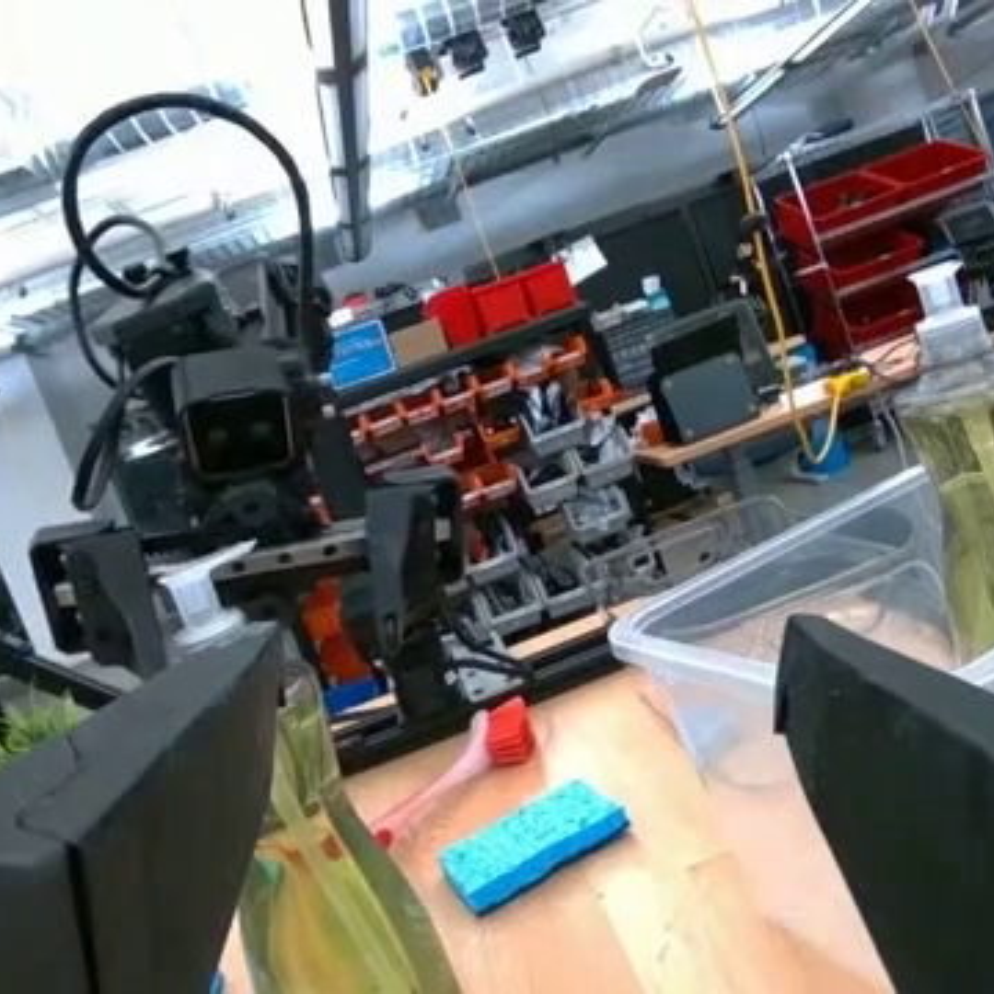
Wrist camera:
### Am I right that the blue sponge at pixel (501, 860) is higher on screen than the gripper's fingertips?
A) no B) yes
A) no

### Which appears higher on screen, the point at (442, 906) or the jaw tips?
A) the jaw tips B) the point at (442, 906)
A) the jaw tips

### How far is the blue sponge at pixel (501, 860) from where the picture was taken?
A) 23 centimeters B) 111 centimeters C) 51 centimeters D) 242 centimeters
C) 51 centimeters

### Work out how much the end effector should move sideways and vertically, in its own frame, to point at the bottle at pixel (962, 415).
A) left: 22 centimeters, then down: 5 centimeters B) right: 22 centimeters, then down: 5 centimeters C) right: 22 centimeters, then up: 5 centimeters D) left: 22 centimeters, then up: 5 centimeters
B) right: 22 centimeters, then down: 5 centimeters

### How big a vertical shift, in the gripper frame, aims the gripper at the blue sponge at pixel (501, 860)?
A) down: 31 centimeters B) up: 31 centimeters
A) down: 31 centimeters

